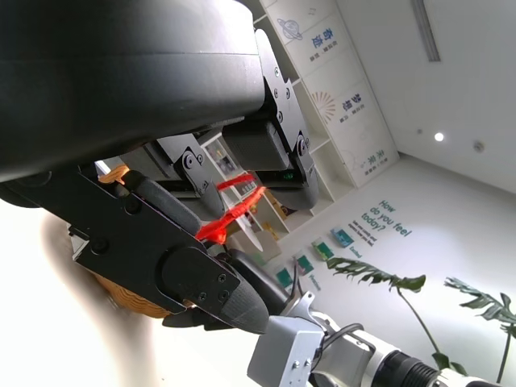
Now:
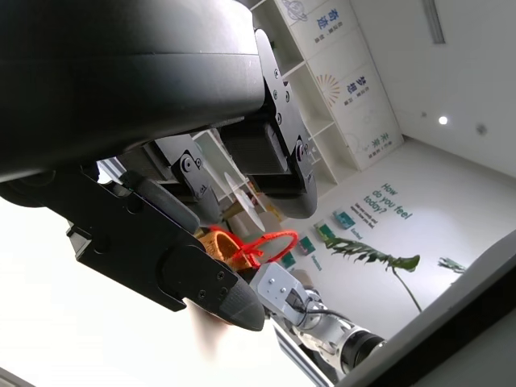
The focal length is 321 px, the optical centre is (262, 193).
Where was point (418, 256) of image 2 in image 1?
[423, 276]
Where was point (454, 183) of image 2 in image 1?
[452, 199]
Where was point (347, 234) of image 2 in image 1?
[346, 252]
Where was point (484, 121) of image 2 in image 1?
[482, 137]
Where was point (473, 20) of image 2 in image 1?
[468, 38]
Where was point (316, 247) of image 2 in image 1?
[314, 267]
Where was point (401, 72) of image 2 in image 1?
[396, 90]
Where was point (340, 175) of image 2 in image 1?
[337, 192]
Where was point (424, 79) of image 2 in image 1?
[419, 96]
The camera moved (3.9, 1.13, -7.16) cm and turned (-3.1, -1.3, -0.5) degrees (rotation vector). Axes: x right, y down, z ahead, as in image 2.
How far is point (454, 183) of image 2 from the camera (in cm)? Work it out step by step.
Same point in image 1: (452, 199)
Lens distortion: small
With the camera's turn undone = (452, 199) rotated by (3.1, 1.3, 0.5) degrees = (462, 183)
Shift in x = 462 - 454 = 8 px, too small to triangulate
Estimated depth ≈ 316.5 cm
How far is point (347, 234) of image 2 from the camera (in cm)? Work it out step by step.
Same point in image 1: (346, 252)
Lens distortion: small
With the camera's turn undone = (346, 252) rotated by (3.1, 1.3, 0.5) degrees = (353, 235)
Shift in x = 353 - 347 = 6 px, too small to triangulate
Estimated depth ≈ 351.1 cm
